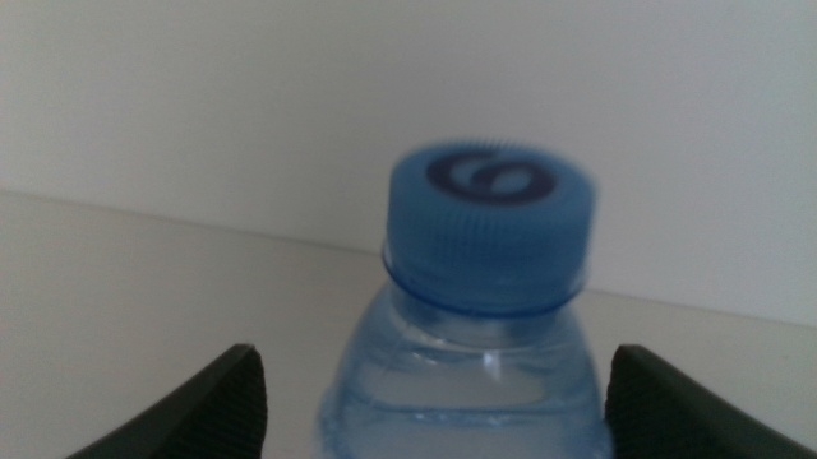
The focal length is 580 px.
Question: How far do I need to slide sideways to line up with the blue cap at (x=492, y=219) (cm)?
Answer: 3.7 centimeters to the right

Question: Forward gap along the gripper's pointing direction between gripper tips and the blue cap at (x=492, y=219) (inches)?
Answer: 7.6 inches

